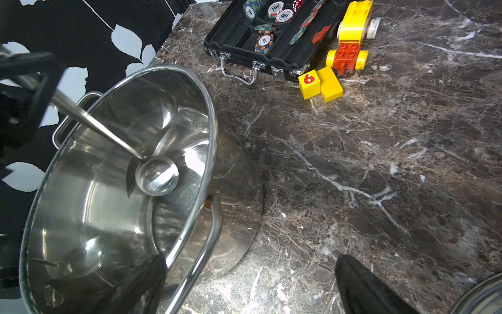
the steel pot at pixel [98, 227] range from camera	26.5 cm.
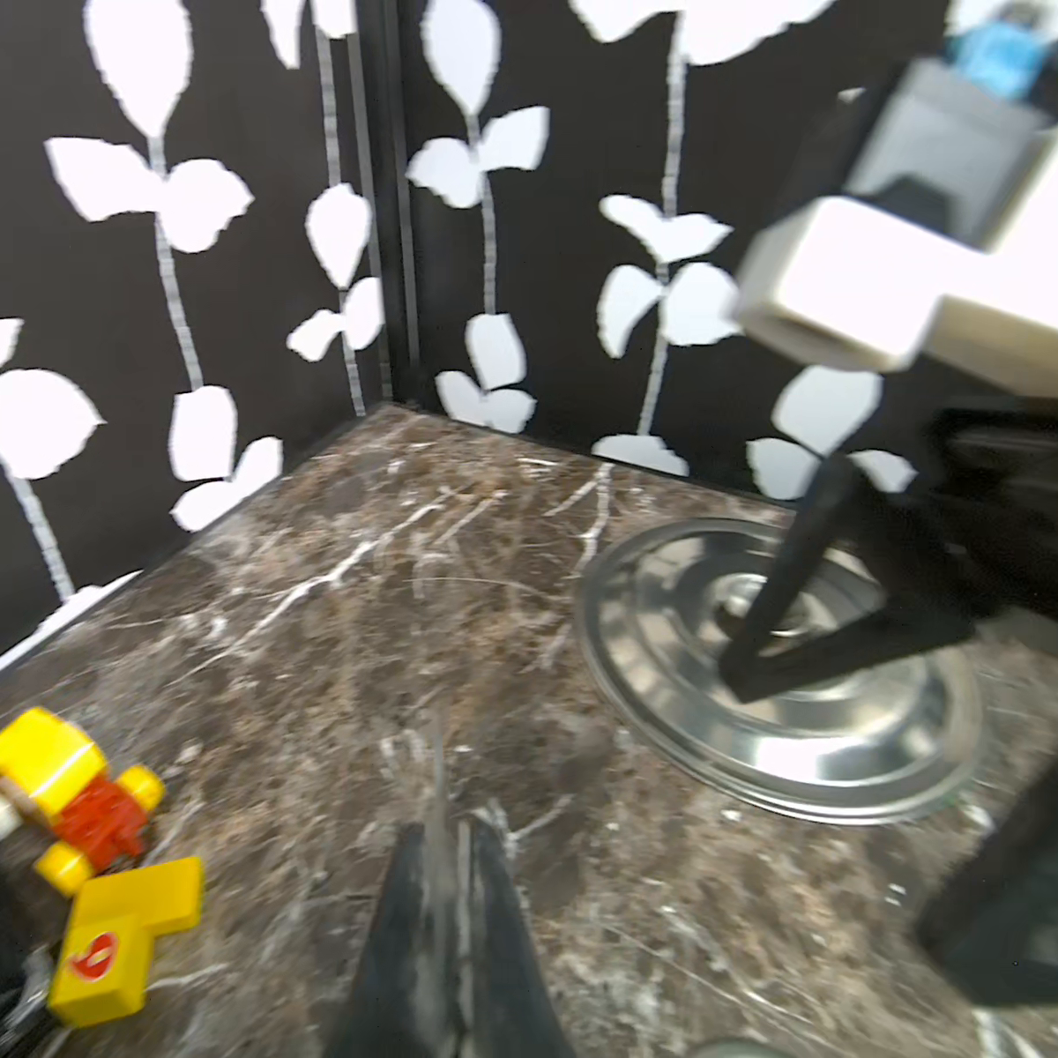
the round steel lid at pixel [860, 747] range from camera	35.6 cm.
